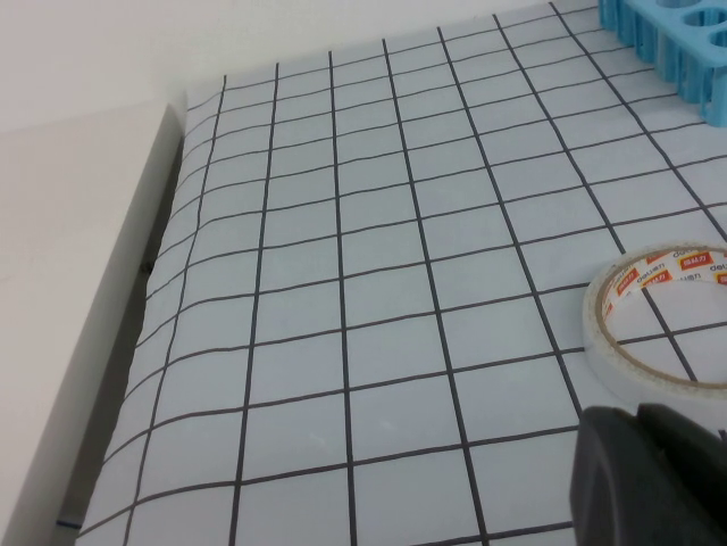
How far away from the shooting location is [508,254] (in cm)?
36.4

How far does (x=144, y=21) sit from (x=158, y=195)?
0.514ft

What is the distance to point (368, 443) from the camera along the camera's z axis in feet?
0.95

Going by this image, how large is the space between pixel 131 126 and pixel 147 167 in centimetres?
7.8

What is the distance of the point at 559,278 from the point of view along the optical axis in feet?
1.12

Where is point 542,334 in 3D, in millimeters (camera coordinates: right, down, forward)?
(81, 25, 317)

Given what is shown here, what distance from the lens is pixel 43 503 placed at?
1.087 feet

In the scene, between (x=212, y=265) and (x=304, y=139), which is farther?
(x=304, y=139)

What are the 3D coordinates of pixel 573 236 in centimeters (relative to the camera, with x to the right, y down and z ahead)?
(10.8, -2.3, 36.4)

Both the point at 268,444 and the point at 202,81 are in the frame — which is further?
the point at 202,81

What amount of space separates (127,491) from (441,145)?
28.6cm

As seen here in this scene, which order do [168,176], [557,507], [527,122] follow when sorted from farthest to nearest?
[168,176] > [527,122] > [557,507]

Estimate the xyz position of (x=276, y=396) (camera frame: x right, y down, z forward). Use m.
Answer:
(-0.042, 0.054, 0.320)

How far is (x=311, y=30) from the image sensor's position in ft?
1.96

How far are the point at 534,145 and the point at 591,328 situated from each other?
0.18 metres

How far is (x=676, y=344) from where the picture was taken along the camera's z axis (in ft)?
0.97

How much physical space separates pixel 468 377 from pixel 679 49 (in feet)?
0.86

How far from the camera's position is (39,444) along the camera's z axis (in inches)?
13.41

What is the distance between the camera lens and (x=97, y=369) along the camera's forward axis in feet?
1.32

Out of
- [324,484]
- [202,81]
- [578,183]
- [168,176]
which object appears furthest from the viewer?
[202,81]

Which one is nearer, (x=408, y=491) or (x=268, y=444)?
(x=408, y=491)

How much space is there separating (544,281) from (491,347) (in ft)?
0.17

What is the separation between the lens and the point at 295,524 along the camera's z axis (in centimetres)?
26.9
